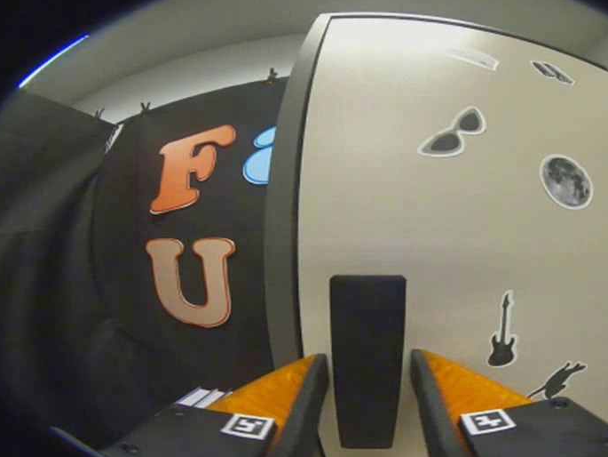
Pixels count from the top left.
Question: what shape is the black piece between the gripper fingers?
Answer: It's a tall, narrow rectangle.

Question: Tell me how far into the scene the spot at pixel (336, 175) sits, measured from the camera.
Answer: 16.1 cm

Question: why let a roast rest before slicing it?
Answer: Resting helps the meat hold on to its juices when it's cut.

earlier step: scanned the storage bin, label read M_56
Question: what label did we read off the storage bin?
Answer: M_56

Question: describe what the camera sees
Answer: A gripper with orange fingers is in front of a pale panel with stickers on it, next to a black curtain with large letters.

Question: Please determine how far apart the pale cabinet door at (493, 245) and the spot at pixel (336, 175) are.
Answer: 10.0 cm

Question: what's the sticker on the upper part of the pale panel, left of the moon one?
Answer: a pair of sunglasses

